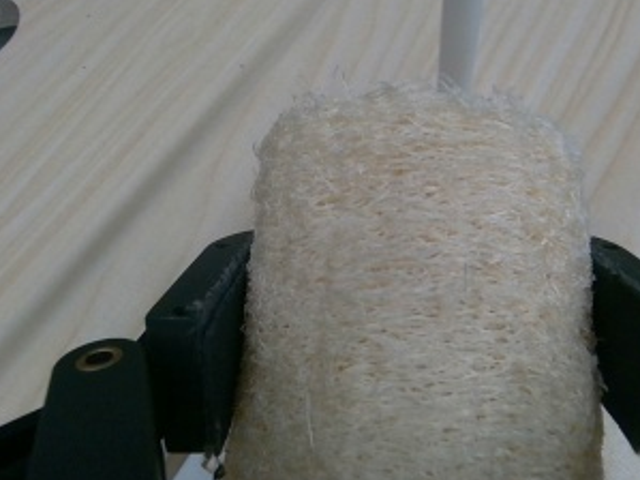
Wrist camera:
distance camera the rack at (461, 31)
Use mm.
Depth: 88 mm.

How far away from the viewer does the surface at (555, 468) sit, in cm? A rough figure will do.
About 6 cm from the camera.

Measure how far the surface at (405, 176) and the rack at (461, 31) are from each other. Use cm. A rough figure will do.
About 4 cm.

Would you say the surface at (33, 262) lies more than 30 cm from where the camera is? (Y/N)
N

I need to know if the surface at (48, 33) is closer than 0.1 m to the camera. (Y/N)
N

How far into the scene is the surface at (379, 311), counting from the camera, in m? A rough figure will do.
About 0.07 m.

